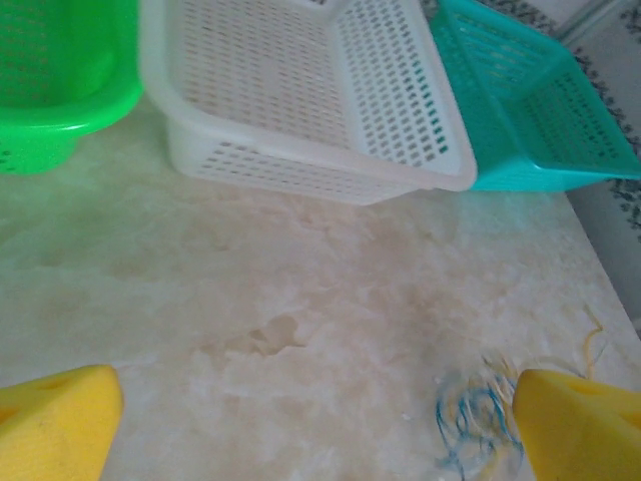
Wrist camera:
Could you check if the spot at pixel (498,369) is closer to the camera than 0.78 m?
Yep

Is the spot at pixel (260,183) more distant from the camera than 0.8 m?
Nope

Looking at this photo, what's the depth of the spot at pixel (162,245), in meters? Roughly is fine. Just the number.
0.28

